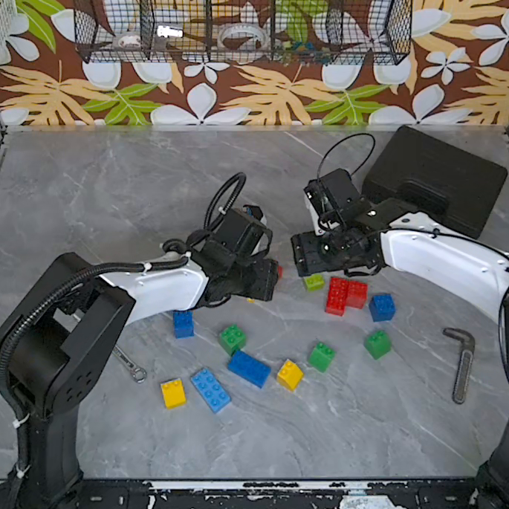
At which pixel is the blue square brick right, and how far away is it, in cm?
(383, 306), 92.9 cm
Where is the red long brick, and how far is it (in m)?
(342, 295), 0.949 m
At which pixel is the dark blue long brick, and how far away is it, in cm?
(257, 371), 87.6 cm
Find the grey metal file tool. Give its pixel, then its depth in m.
(458, 394), 0.863 m
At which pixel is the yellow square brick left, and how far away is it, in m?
(174, 394), 0.847 m
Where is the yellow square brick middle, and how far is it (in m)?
(290, 377), 0.867 m
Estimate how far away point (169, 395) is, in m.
0.84
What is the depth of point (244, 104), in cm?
123.9
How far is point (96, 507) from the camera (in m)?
0.76
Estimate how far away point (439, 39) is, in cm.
108.9
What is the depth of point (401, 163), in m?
1.12
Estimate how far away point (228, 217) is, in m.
0.77
